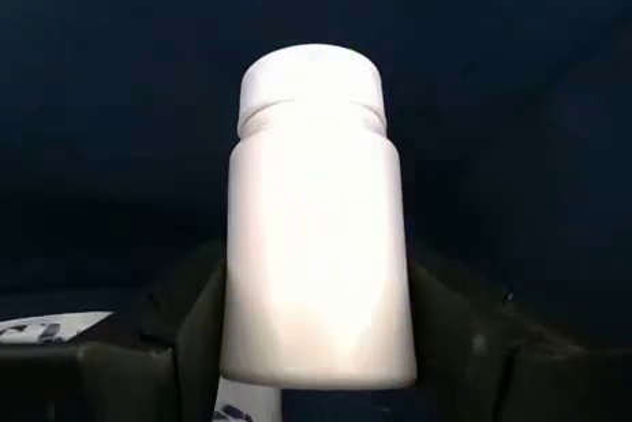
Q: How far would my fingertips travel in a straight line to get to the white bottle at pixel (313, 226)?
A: 0.025 m away.
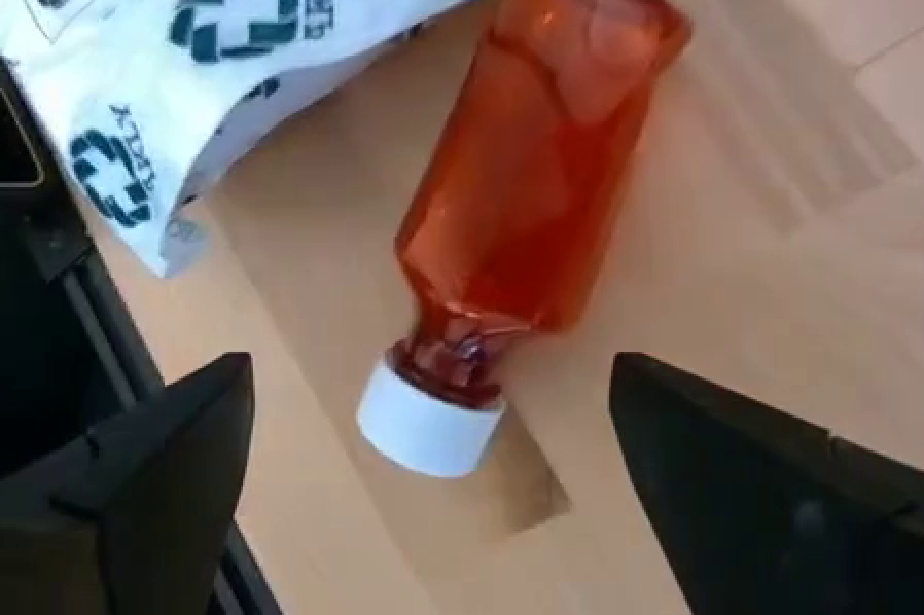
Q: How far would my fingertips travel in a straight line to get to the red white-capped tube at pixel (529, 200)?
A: 0.039 m away.
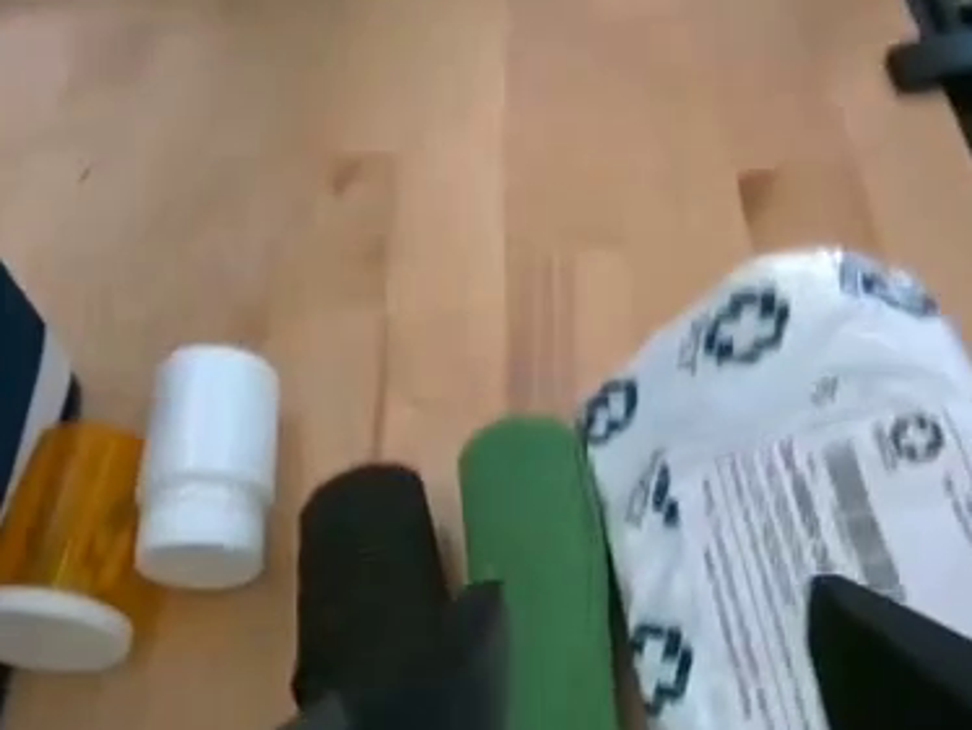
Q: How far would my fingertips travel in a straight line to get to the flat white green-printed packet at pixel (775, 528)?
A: 0.109 m away.
